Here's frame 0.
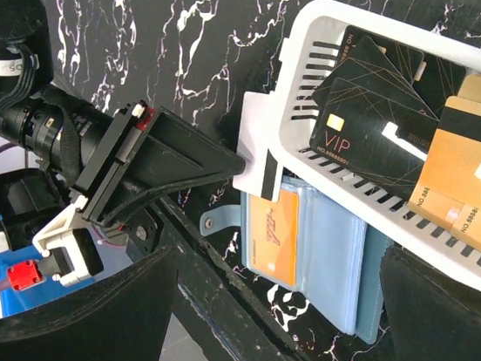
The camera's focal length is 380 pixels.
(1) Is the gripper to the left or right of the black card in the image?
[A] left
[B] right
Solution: A
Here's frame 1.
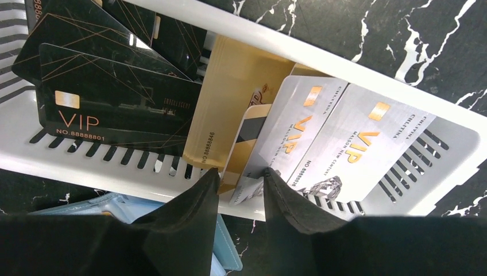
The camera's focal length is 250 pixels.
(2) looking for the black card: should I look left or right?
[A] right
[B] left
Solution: B
